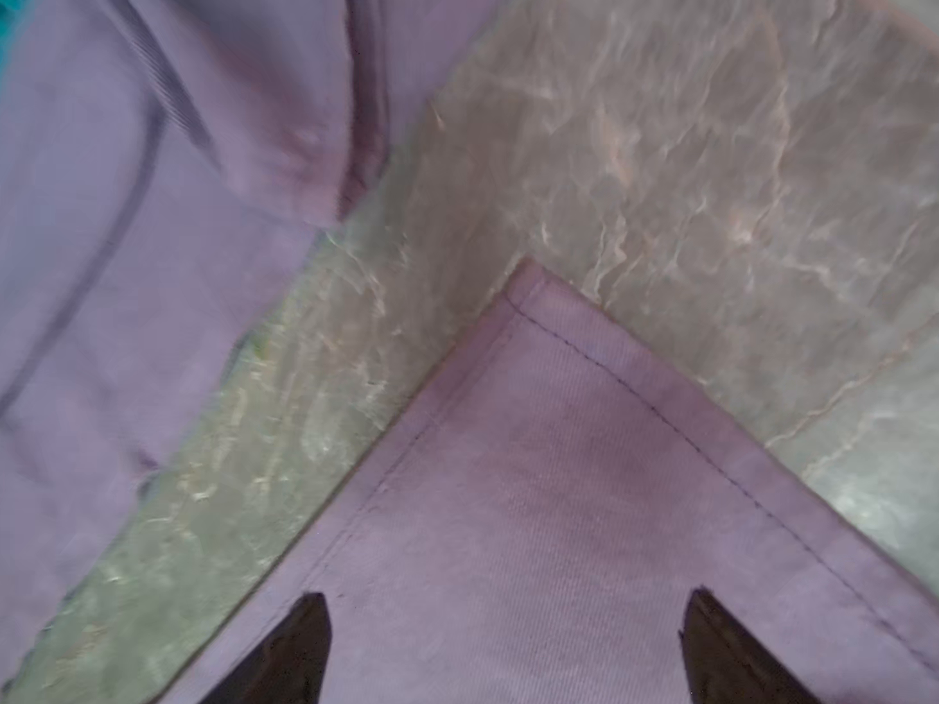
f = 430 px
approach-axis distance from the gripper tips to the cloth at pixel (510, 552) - 4.2 centimeters
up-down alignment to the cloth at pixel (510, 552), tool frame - down 2.5 centimeters
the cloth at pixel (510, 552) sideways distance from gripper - right 0.2 centimeters
